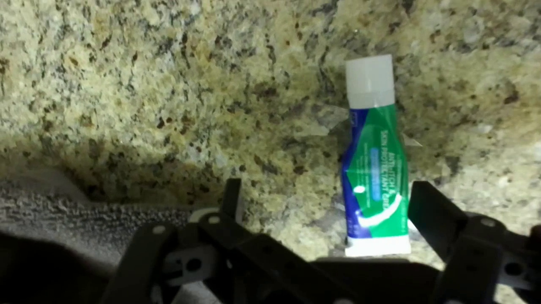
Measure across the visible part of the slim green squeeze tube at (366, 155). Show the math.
Real size ≈ 3.2 cm
Opposite edges: (343, 157), (404, 154)
Size in pixels = √((404 − 343)² + (157 − 154)²) = 61 px
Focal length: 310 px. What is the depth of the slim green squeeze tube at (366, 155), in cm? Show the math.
Depth = focal length × real size ÷ size in pixels = 310 × 3.2 ÷ 61 = 16.3 cm
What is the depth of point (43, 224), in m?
0.176
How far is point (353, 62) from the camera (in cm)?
15.7
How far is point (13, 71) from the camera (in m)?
0.228
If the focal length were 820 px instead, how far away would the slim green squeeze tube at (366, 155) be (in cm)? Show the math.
Depth = focal length × real size ÷ size in pixels = 820 × 3.2 ÷ 61 = 43.0 cm
